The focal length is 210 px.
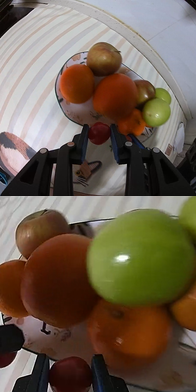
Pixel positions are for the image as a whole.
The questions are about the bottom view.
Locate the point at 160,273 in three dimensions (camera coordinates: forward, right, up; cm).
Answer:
(10.2, 3.2, 1.0)

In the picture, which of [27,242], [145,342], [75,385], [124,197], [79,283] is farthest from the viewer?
[124,197]

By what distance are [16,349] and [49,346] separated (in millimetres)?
65

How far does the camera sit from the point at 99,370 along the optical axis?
0.10 metres

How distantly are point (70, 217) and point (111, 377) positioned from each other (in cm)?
26.3

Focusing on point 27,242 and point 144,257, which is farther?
point 27,242

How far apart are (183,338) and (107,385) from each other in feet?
0.31

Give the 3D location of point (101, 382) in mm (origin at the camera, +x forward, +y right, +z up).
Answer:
(89, 2, -40)

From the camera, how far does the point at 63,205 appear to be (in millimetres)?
322

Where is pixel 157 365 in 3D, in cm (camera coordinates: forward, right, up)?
(14.9, 4.7, -5.5)

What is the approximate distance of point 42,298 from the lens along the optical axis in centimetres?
15.6

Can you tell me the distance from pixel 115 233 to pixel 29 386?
8.6cm

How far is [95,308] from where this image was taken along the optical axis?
151 mm

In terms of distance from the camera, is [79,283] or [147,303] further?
[79,283]

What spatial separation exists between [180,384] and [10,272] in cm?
18.6

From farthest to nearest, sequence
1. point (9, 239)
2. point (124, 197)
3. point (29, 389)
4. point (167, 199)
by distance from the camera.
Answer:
point (9, 239) → point (124, 197) → point (167, 199) → point (29, 389)

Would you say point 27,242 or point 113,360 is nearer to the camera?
point 113,360

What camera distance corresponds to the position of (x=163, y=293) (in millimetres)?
108

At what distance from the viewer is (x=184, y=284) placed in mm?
108

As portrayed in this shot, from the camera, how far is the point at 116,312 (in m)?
0.14

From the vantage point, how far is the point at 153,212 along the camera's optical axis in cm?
10.1

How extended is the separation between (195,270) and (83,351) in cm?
12.2

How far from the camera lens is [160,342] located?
131 millimetres
